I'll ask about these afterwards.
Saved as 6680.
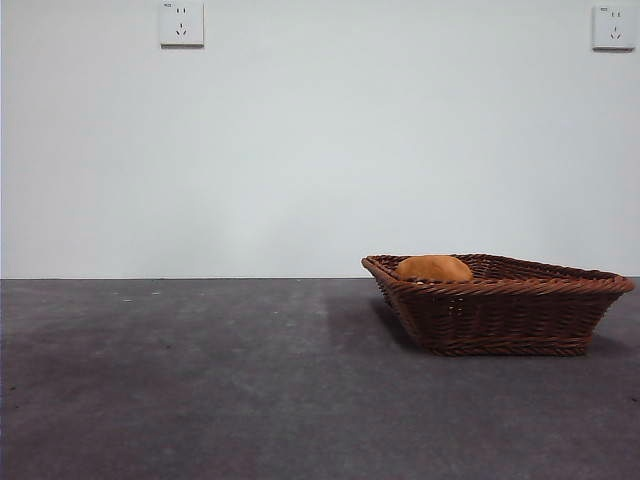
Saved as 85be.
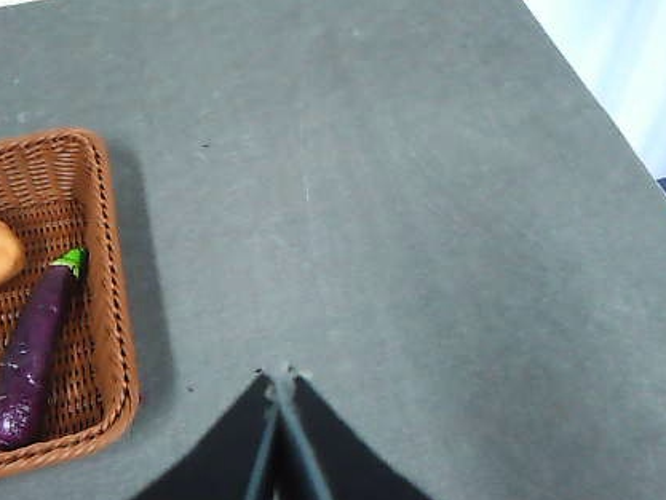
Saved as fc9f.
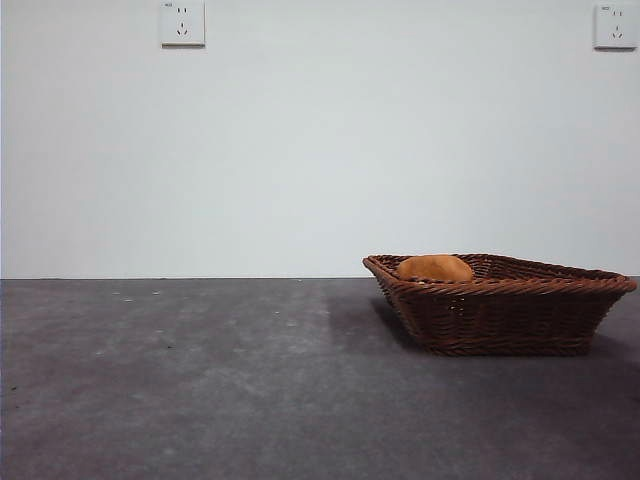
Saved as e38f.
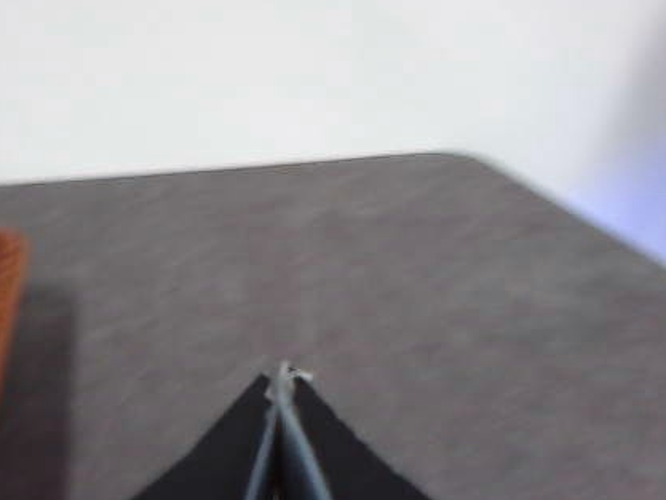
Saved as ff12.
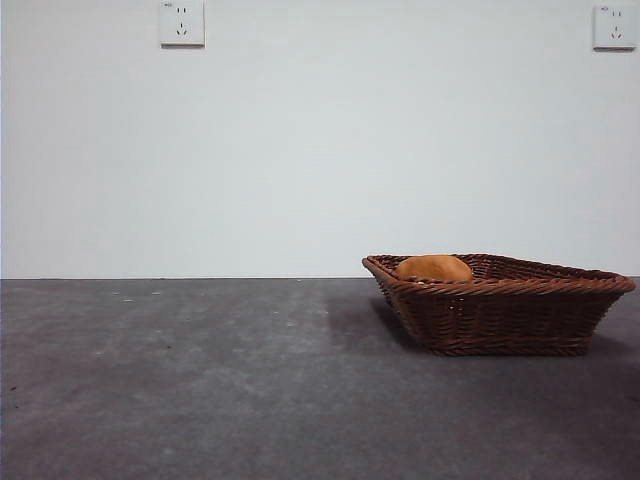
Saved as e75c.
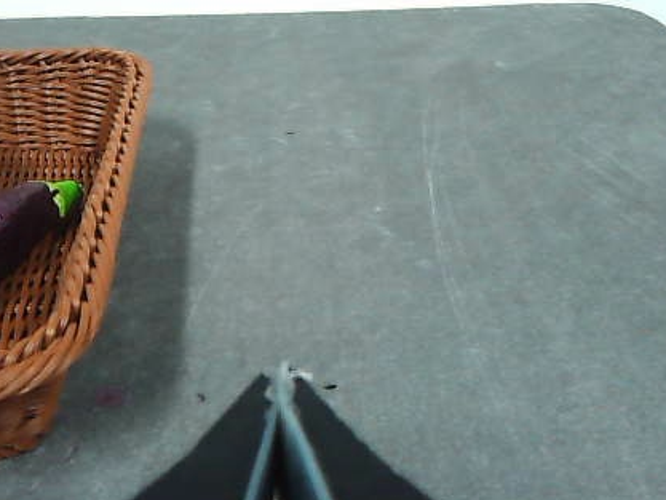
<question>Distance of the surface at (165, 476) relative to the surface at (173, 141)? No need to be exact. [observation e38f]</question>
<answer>679 mm</answer>
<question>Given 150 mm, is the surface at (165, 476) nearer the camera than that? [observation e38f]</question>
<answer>yes</answer>
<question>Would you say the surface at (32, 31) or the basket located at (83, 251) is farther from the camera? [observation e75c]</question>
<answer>the surface at (32, 31)</answer>
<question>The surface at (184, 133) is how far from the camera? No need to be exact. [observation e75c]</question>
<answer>480 mm</answer>
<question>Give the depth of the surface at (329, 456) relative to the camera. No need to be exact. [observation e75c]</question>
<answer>96 mm</answer>
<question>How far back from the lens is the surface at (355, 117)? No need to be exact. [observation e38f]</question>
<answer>789 mm</answer>
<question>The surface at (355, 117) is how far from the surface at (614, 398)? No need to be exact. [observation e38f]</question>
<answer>463 mm</answer>
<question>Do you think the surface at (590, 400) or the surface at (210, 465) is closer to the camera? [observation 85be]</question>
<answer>the surface at (210, 465)</answer>
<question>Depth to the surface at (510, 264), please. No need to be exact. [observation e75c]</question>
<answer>370 mm</answer>
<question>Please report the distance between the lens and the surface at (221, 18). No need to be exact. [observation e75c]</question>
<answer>692 mm</answer>
